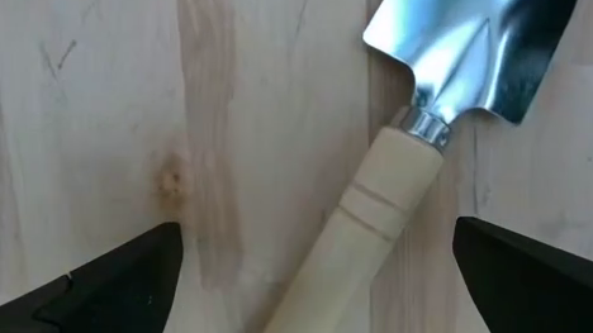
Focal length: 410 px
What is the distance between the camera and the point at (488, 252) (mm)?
approximately 93 mm
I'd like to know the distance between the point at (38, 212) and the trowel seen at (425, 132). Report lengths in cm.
approximately 9.9 cm
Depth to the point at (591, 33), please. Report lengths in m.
approximately 0.107 m
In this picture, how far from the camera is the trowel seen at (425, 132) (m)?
approximately 0.100 m
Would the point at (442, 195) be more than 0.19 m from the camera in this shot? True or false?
false
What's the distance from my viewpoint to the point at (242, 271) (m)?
approximately 0.110 m
